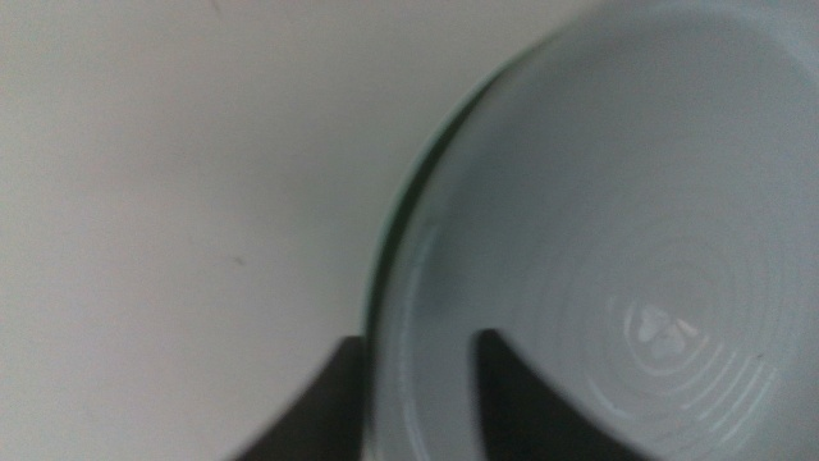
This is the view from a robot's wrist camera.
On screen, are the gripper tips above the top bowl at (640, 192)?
no
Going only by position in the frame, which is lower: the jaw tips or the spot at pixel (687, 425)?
the spot at pixel (687, 425)
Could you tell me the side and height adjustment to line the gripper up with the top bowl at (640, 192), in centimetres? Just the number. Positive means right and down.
6.6, -1.6
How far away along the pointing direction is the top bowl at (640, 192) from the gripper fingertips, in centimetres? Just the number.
6.8
